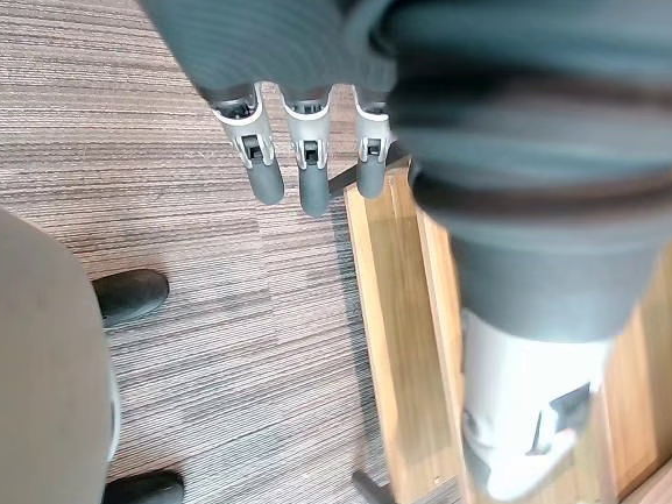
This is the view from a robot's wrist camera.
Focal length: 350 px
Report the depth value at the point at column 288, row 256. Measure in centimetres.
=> 61.9
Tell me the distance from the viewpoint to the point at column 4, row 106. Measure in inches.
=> 17.3
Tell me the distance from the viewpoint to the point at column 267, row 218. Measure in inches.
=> 23.7
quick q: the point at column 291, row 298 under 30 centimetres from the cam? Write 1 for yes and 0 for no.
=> 0
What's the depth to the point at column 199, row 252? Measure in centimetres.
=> 54.8
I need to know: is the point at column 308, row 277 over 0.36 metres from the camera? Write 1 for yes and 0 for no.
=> 1
